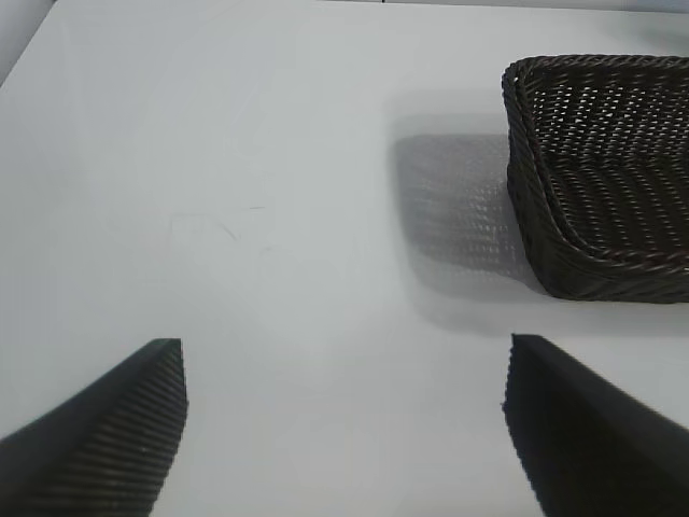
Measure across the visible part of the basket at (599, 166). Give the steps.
Physical span ≈ 19.0 cm
Opposite edges: (595, 55), (595, 299)
Apparent span = 299 - 55 = 244 px
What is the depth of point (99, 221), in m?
0.437
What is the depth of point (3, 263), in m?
0.407
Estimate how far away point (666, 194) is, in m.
0.473
